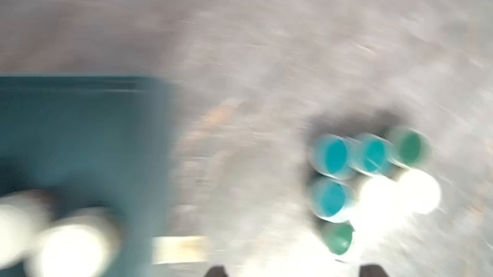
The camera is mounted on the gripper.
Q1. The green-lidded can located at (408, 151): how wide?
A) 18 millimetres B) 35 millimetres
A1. B) 35 millimetres

